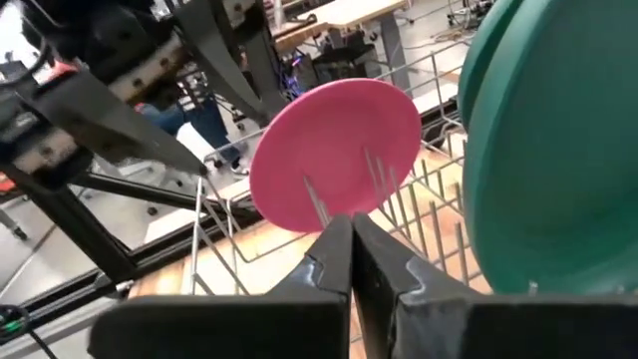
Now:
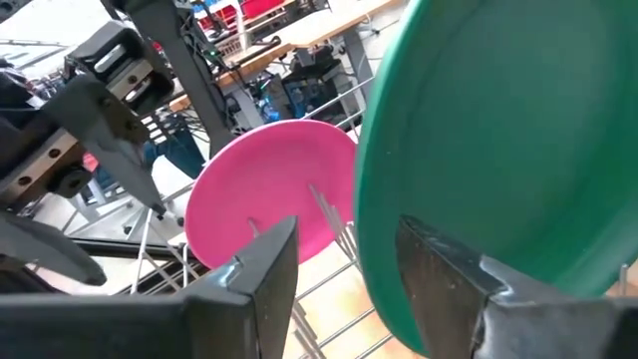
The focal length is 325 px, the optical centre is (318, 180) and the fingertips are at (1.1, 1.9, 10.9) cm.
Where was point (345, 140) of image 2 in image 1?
[408, 104]
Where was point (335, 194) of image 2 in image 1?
[390, 158]
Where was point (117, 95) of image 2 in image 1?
[228, 15]
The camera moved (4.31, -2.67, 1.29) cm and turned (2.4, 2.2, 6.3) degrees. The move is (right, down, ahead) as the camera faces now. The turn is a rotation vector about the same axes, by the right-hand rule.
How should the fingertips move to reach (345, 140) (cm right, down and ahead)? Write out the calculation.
Match in image 1: (408, 104)
Lens distortion: small
With the camera's turn undone = (408, 104) rotated by (-2.4, -2.2, -6.3) degrees = (386, 110)
Shift in x = 386 − 345 = 41 px
Pixels from centre = 386 − 318 = 68 px
Depth = (focal length × move right − pixels from centre × move ahead) ÷ shift = (325 × 4.31 − 68 × 1.29) ÷ 41 = (1400.75 − 87.72) ÷ 41 = 1313.03 ÷ 41 = 32.0 cm
Right of the camera = (x − centre x) × depth ÷ focal length = (345 − 318) × 32.0 ÷ 325 = 2.7 cm
Down from the camera = (y − centre y) × depth ÷ focal length = (140 − 180) × 32.0 ÷ 325 = -3.9 cm
From the fingertips = (right, down, depth) − fingertips = (2.7, -3.9, 32.0) − (1.1, 1.9, 10.9) = (1.6, -5.8, 21.1) cm
Between the fingers? no
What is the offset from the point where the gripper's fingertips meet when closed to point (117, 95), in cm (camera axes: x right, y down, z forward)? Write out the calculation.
Match in image 1: (228, 15)
Lens distortion: small
With the camera's turn undone = (228, 15) rotated by (-2.4, -2.2, -6.3) degrees = (200, 41)
Shift in x = 200 − 117 = 83 px
Pixels from centre = 200 − 318 = -118 px
Depth = (focal length × move right − pixels from centre × move ahead) ÷ shift = (325 × 4.31 − (-118) × 1.29) ÷ 83 = (1400.75 − (-152.22)) ÷ 83 = 1552.97 ÷ 83 = 18.7 cm
Right of the camera = (x − centre x) × depth ÷ focal length = (117 − 318) × 18.7 ÷ 325 = -11.6 cm
Down from the camera = (y − centre y) × depth ÷ focal length = (95 − 180) × 18.7 ÷ 325 = -4.9 cm
From the fingertips = (right, down, depth) − fingertips = (-11.6, -4.9, 18.7) − (1.1, 1.9, 10.9) = (-12.7, -6.8, 7.8) cm
Between the fingers? no
